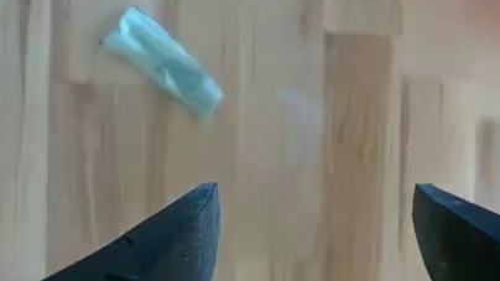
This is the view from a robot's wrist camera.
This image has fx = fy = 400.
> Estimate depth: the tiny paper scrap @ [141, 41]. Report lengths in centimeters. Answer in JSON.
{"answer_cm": 19.0}
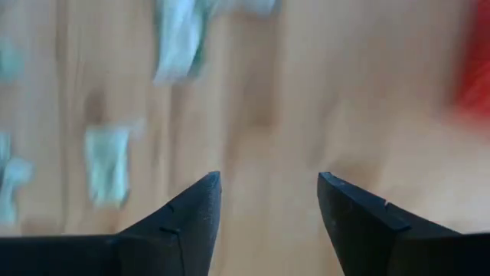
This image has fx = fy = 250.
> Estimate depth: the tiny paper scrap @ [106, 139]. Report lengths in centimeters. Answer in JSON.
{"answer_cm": 21.0}
